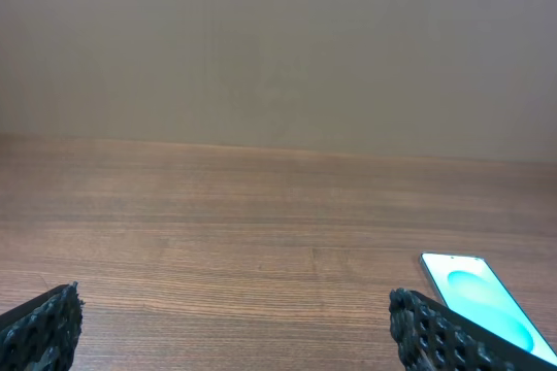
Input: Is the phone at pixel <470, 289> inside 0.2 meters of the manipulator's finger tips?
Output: No.
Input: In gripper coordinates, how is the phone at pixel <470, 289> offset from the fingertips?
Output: Right: 0.227 meters, down: 0.165 meters, forward: 0.181 meters.
